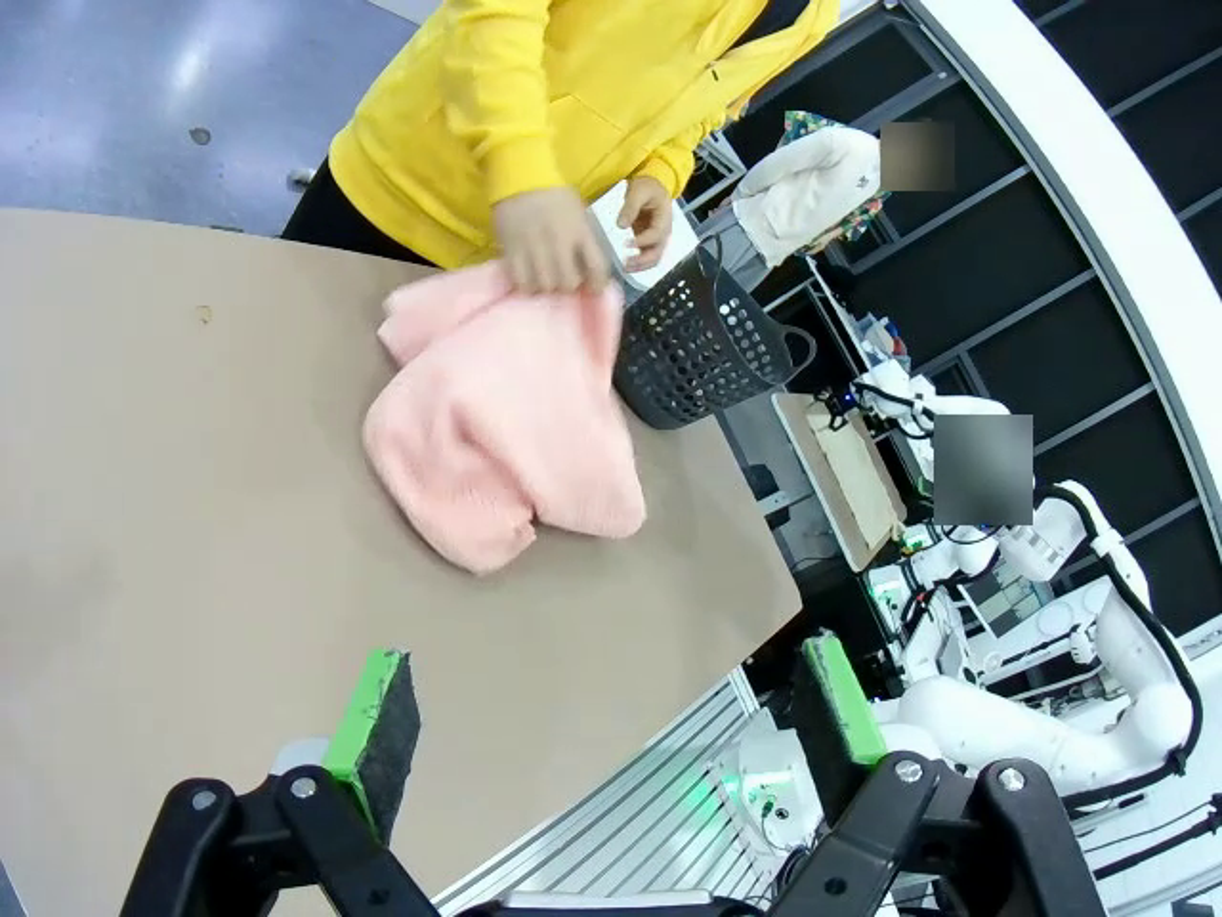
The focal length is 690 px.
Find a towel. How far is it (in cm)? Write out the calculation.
Position in the image: (512, 411)
Edge pixels: (480, 265), (513, 557)
Size in the image = √((513 - 480)² + (557 - 265)²) = 294 px
Physical size ≈ 28.9 cm
Distance from the camera = focal length · physical size / size in the image = 690 · 28.9 / 294 = 67.8 cm
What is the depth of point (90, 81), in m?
1.37
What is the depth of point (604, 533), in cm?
72.1
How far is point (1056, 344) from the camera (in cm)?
365.2
